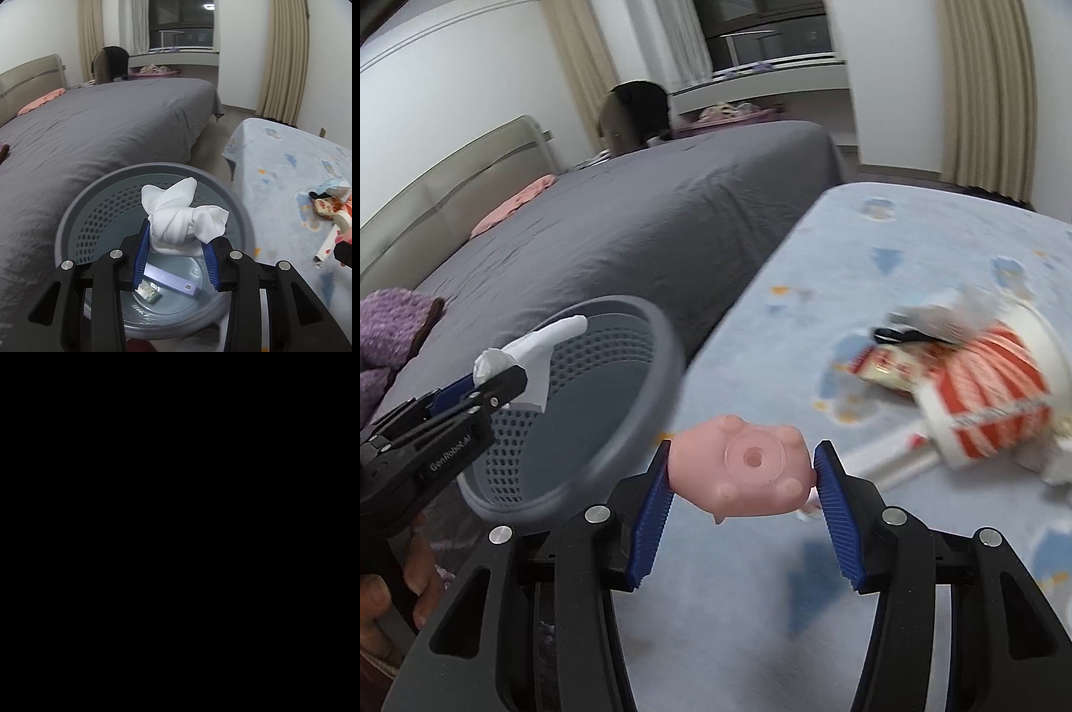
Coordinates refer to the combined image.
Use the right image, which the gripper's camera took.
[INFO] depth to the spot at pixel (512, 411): 36.4 cm
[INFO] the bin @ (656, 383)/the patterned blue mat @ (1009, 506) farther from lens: the bin
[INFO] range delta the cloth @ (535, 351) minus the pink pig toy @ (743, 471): 10.0 cm
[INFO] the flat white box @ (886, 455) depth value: 16.1 cm
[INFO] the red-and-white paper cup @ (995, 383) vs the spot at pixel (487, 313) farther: the spot at pixel (487, 313)
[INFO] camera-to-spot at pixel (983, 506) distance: 13.0 cm
